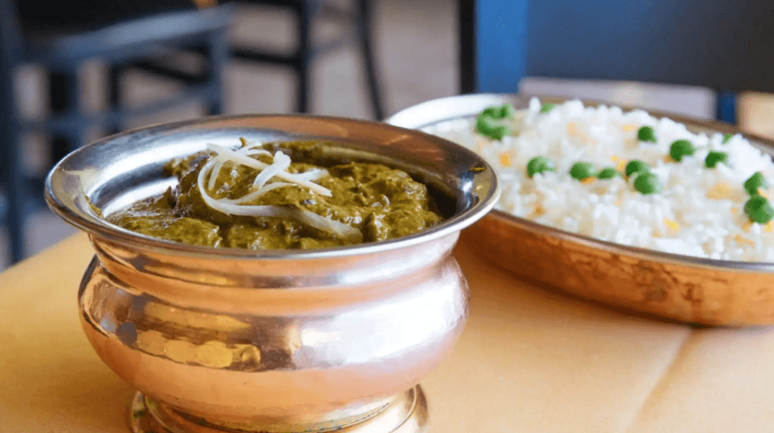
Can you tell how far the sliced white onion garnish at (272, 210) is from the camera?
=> I'd estimate 0.382 m.
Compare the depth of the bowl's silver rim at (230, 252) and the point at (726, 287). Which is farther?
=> the point at (726, 287)
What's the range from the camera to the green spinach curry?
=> Around 0.381 m.
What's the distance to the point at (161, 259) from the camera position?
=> The point at (161, 259) sits about 0.343 m away.
